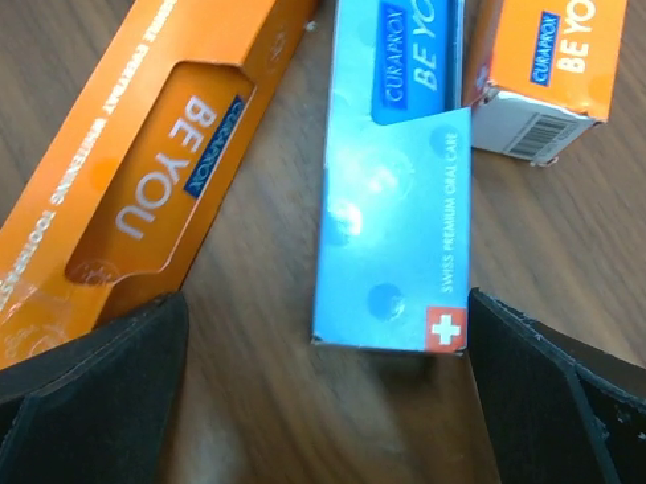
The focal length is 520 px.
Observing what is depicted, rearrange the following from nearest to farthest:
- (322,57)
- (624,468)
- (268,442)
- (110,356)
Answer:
(624,468), (110,356), (268,442), (322,57)

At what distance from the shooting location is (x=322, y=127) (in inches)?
6.60

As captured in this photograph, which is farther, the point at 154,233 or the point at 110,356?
the point at 154,233

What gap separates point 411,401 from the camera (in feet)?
0.496

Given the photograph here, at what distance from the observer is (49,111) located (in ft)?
0.546

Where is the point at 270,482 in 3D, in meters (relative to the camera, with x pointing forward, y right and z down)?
(0.146, -0.015, 0.068)

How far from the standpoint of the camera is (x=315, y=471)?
0.482 feet

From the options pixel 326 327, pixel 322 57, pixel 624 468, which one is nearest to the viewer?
pixel 624 468

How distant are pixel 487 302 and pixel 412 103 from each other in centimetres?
5.6

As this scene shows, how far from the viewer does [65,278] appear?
0.389 feet

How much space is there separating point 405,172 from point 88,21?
0.122 meters

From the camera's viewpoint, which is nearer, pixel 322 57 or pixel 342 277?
pixel 342 277

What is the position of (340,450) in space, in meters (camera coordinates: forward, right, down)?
(0.148, 0.005, 0.059)

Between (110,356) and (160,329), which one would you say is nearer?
(110,356)

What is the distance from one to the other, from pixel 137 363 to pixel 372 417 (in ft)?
0.230

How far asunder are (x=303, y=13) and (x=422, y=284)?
9.7 cm

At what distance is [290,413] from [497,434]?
0.189 feet

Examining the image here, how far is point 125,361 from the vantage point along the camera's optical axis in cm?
10.7

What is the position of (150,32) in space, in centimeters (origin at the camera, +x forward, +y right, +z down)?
(13.1, -4.4, -5.3)

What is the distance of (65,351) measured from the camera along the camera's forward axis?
99 mm

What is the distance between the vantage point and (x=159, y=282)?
14.4 centimetres

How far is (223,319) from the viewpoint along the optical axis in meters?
0.155
